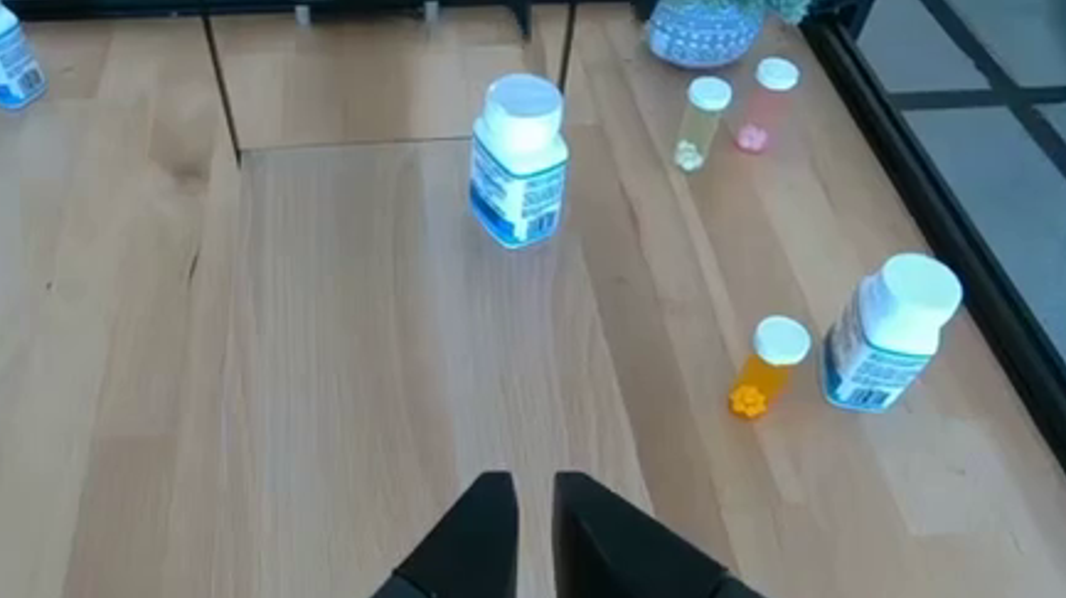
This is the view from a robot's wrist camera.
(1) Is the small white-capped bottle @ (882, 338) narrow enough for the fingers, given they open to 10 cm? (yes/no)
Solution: Yes
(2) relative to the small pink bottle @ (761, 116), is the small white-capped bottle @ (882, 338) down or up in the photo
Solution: Down
